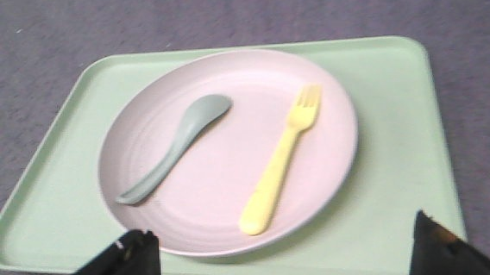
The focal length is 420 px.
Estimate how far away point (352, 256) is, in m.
0.31
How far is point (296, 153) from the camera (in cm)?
37.3
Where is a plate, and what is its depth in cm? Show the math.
Pixel: (192, 211)
Edge pixels: (113, 214), (344, 91)
Apparent size = √((344 - 113)² + (214 - 91)²) = 262 px
Actual size ≈ 21.7 cm
Depth = focal length × actual size / apparent size = 420 × 21.7 / 262 = 34.8 cm
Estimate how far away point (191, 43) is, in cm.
52.1
